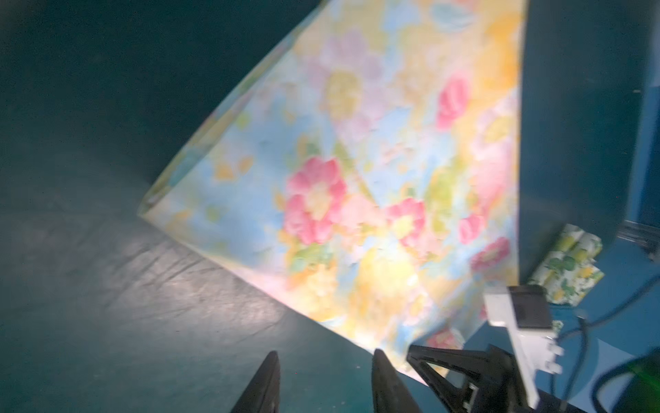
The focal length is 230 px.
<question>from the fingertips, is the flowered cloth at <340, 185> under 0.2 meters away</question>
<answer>yes</answer>
